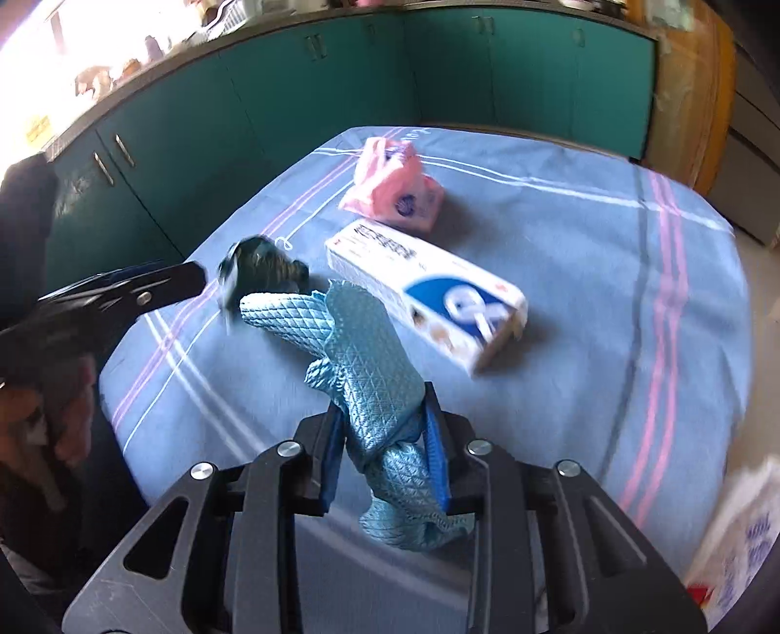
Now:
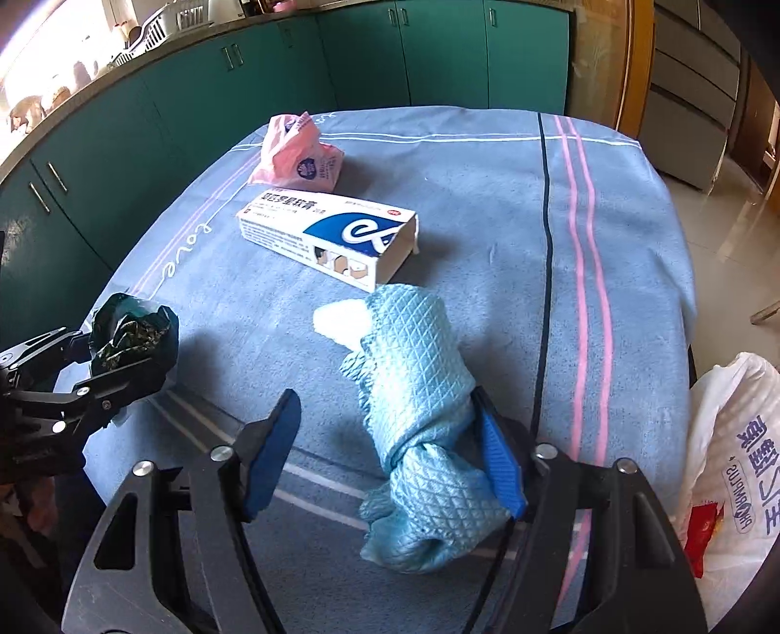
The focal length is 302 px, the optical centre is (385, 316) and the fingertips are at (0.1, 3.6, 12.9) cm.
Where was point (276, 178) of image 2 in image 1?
[373, 213]
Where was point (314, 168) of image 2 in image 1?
[413, 205]
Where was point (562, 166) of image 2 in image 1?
[658, 246]
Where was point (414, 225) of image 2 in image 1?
[523, 313]
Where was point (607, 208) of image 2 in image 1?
[693, 302]
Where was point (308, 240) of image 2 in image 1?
[407, 300]
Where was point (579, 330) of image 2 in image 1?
[643, 435]
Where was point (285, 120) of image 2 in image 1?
[385, 144]
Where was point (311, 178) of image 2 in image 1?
[409, 216]
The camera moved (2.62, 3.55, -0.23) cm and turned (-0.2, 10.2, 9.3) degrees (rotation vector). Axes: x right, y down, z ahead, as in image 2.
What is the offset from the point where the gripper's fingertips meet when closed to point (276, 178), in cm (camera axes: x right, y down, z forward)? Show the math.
Same point in image 1: (373, 213)
Lens distortion: too large to triangulate
Estimated depth ≈ 19.4 cm
Right of the camera ≈ -8.0 cm
Down from the camera ≈ -10.1 cm
From the fingertips = (right, down, depth) - fingertips = (-8.0, -10.1, 19.4) - (0.1, 3.6, 12.9) = (-8.1, -13.7, 6.5) cm
Would the fingertips close on that exact spot? no
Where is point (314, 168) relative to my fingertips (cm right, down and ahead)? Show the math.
Same point in image 1: (413, 205)
Lens distortion: too large to triangulate
Estimated depth ≈ 21.1 cm
Right of the camera ≈ -5.6 cm
Down from the camera ≈ -11.6 cm
From the fingertips = (right, down, depth) - fingertips = (-5.6, -11.6, 21.1) - (0.1, 3.6, 12.9) = (-5.7, -15.2, 8.2) cm
Would the fingertips close on that exact spot? no
